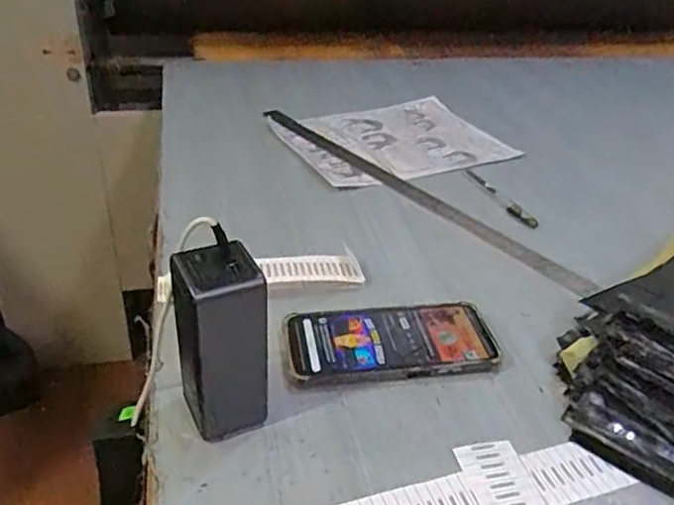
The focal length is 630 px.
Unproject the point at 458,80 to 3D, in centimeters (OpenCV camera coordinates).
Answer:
(25.2, -35.6, 130.8)

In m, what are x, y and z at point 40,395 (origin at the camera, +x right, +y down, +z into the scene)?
(-0.695, 0.336, 1.478)

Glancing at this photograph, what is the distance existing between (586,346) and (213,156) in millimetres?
890

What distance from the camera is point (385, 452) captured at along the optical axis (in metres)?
0.44

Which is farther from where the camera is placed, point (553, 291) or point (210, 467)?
point (553, 291)

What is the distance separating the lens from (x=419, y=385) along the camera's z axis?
0.49 meters

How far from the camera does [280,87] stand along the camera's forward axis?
49.07 inches

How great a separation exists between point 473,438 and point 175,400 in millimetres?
219

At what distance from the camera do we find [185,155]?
1.19 metres

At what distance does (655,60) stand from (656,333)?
1.11 meters

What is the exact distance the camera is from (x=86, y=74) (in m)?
1.17

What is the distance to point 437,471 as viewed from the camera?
16.93 inches

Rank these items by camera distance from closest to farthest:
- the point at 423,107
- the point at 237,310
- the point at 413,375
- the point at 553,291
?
the point at 237,310 → the point at 413,375 → the point at 553,291 → the point at 423,107

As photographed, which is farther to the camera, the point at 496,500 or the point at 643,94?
the point at 643,94

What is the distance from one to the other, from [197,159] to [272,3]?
1.268 ft

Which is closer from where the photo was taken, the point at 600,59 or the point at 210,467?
the point at 210,467

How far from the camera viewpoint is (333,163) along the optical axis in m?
0.83

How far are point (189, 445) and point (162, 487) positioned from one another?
0.04 meters

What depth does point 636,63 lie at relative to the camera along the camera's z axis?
1380mm

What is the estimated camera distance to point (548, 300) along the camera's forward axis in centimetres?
57.9

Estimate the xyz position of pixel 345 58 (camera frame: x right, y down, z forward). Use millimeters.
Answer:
(17, -387, 1259)

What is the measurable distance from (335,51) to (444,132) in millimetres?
432

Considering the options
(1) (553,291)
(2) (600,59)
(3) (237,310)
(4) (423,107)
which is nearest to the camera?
(3) (237,310)
